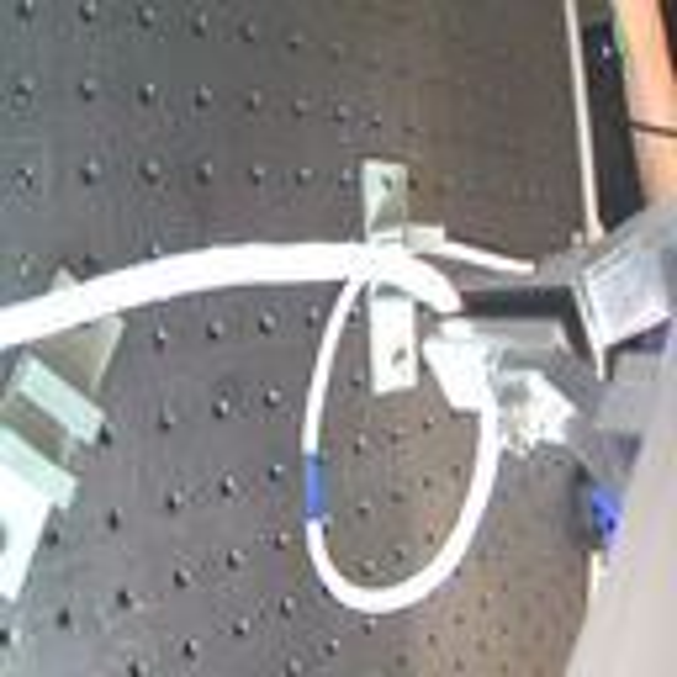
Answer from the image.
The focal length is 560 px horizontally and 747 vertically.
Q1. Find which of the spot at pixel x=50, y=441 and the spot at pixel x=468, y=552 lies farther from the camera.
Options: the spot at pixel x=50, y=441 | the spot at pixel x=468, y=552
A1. the spot at pixel x=468, y=552

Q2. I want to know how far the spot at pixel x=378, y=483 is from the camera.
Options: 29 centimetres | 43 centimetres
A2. 29 centimetres

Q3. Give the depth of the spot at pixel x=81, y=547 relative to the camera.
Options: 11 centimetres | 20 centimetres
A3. 20 centimetres

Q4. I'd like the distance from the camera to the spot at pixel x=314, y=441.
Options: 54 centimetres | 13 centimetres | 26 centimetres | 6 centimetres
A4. 26 centimetres

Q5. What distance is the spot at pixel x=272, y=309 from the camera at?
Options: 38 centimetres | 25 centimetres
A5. 25 centimetres

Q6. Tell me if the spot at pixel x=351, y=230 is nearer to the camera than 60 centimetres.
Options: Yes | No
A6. Yes

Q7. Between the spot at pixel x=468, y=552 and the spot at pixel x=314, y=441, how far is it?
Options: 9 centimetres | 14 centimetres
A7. 14 centimetres

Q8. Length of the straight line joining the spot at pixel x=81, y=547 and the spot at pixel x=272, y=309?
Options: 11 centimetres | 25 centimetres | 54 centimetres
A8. 11 centimetres

